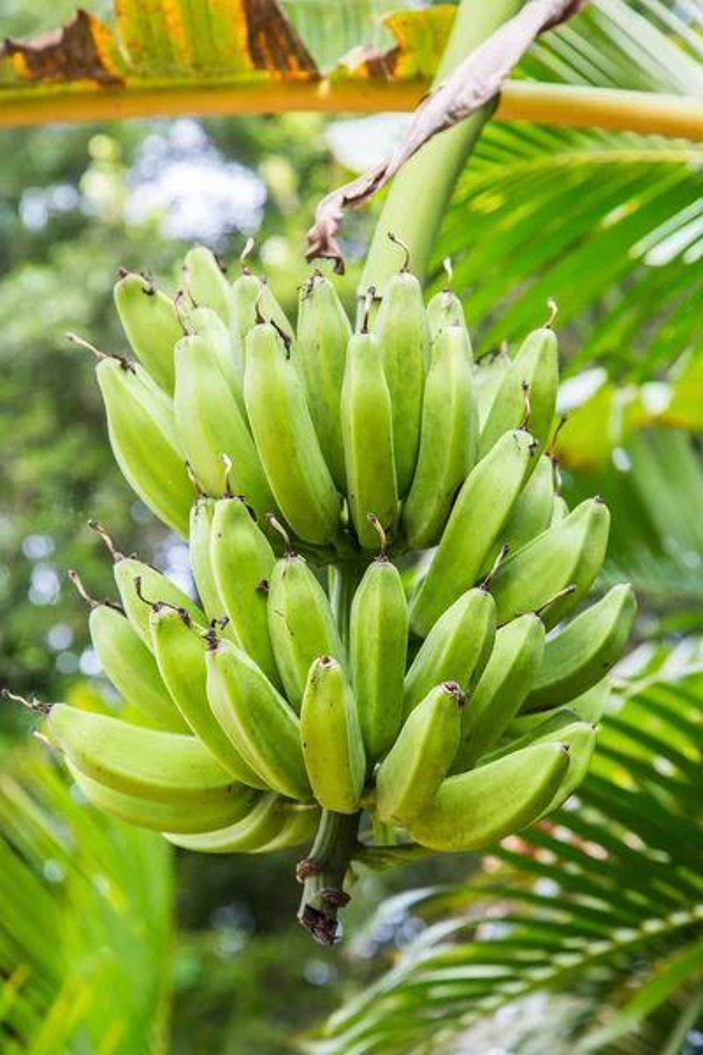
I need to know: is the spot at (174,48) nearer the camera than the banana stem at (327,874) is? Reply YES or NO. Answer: NO
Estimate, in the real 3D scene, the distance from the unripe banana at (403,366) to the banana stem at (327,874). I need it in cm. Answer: 30.4
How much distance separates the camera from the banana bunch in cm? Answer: 112.3
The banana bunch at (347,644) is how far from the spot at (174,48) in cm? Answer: 52.6
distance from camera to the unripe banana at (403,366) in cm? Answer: 110.8
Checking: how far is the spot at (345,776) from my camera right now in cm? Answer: 100.0
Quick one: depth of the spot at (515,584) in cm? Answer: 109.1
